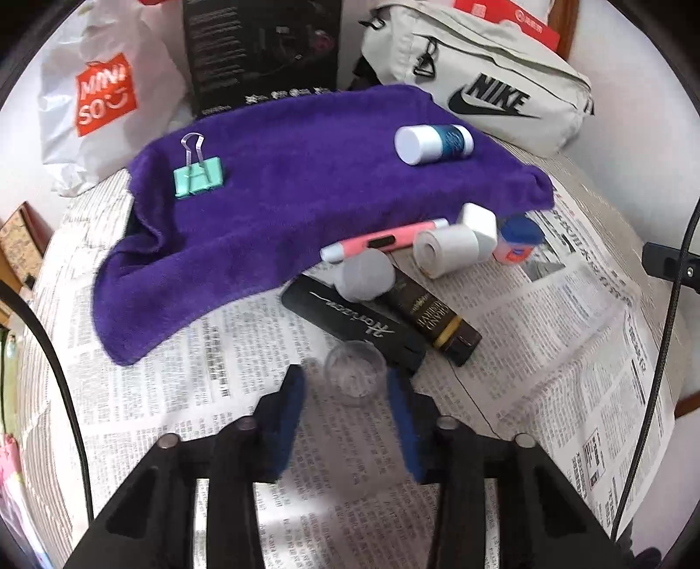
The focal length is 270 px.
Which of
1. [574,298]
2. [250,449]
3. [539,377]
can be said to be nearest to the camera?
[250,449]

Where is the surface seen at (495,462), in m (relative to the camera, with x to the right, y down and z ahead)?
(0.045, 0.047, 0.061)

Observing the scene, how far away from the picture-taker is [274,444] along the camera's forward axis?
70mm

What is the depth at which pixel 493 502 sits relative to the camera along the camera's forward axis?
88mm

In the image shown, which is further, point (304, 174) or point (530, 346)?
point (304, 174)

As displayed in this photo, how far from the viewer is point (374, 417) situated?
0.117 m

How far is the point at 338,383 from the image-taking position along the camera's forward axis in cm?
12.7

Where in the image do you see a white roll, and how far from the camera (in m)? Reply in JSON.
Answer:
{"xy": [444, 251], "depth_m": 0.139}

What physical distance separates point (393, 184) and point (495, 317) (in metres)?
0.130

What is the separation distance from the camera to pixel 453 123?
237mm

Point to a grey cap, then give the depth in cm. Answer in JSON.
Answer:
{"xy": [365, 275], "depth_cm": 12.6}

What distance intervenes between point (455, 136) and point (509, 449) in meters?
0.252

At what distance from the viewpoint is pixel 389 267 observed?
0.129 meters

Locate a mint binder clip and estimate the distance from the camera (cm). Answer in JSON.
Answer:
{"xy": [198, 174], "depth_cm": 18.1}

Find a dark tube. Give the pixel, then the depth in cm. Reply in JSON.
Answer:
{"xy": [431, 315], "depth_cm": 13.7}

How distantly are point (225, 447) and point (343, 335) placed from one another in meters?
0.080

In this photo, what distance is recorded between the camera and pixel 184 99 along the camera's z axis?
23.9 centimetres

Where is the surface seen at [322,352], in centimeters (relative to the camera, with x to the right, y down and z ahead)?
(-1.2, 2.5, 13.4)

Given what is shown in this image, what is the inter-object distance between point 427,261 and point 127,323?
0.583 ft

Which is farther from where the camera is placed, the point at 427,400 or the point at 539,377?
the point at 539,377

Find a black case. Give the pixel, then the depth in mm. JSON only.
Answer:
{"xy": [350, 326], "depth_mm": 131}

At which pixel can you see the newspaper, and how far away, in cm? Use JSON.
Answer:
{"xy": [546, 350], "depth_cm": 13.6}

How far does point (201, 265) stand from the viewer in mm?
122
